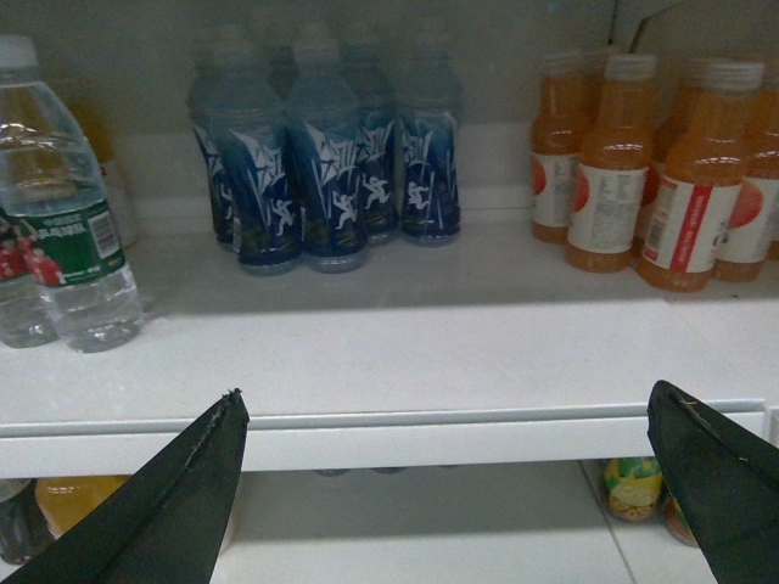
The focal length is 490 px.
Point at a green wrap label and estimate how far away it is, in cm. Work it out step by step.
Location: (67, 218)
Edges: (65, 212), (79, 284)
Size in pixels = sqrt((79 - 65)^2 + (284 - 212)^2) = 73 px
Actual size: about 5.2 cm
Distance from the camera = focal length * actual size / size in pixels = 490 * 5.2 / 73 = 34.9 cm
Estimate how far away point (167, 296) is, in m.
0.468
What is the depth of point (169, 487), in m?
0.072
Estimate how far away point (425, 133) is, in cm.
48.2
